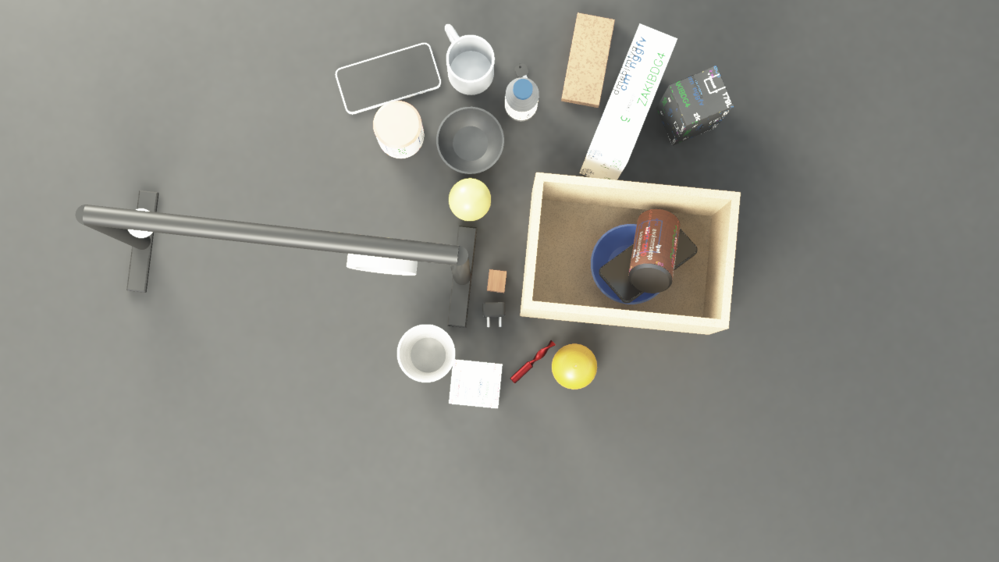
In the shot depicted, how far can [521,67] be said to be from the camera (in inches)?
105.74

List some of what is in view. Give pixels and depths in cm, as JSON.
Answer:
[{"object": "box", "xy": [588, 60], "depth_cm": 266.8}]

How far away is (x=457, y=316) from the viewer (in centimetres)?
264.7

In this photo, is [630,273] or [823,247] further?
[823,247]

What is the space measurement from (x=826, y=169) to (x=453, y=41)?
630 millimetres

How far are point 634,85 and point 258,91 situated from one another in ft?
2.099

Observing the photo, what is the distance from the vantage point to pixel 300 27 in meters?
2.691

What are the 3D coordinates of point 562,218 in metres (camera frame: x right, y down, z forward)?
(0.100, -0.100, 2.669)

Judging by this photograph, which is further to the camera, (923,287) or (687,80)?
(923,287)

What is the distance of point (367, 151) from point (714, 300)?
602mm

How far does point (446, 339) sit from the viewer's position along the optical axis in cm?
259.1

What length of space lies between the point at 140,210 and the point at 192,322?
1.287ft

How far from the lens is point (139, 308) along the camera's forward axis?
265.6 centimetres

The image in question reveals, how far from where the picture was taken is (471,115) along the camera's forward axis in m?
2.664

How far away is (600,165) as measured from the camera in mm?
2526

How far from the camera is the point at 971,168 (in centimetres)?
268.2

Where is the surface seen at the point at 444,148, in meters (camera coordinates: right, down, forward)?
(-0.087, -0.210, 2.661)
